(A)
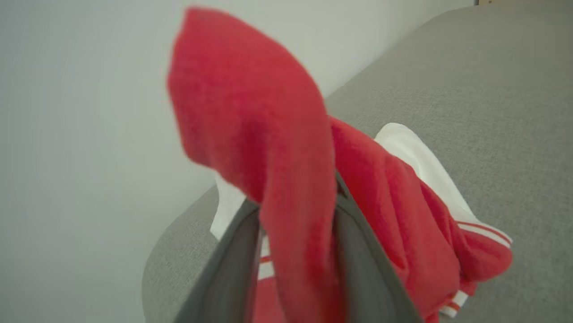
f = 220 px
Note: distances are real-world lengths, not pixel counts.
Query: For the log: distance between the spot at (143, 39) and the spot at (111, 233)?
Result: 11.3 inches.
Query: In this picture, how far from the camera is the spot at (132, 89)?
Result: 10.6 inches.
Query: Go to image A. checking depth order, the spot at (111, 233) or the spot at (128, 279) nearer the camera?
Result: The spot at (111, 233).
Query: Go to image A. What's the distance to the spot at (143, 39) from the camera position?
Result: 10.5 inches.
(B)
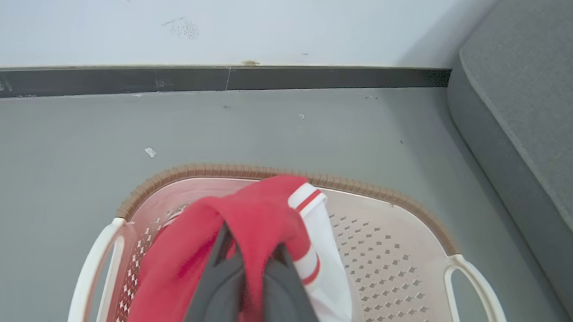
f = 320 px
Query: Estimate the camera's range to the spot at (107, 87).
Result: 17.1 inches.
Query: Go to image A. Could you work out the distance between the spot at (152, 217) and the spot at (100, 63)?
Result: 9.4 inches.
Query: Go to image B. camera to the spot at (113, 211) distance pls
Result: 14.0 inches.
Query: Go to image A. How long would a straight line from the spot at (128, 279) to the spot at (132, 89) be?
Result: 13.4 inches.
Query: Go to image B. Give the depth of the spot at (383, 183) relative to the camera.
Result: 19.9 inches.
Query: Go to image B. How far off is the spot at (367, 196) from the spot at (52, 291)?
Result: 12.8 inches.
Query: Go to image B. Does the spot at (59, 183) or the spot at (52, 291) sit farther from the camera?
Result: The spot at (59, 183).
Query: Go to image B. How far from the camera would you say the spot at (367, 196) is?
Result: 11.4 inches.
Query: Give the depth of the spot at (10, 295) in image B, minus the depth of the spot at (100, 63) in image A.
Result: 1.6 inches.
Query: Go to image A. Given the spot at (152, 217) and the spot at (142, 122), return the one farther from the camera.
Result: The spot at (152, 217).
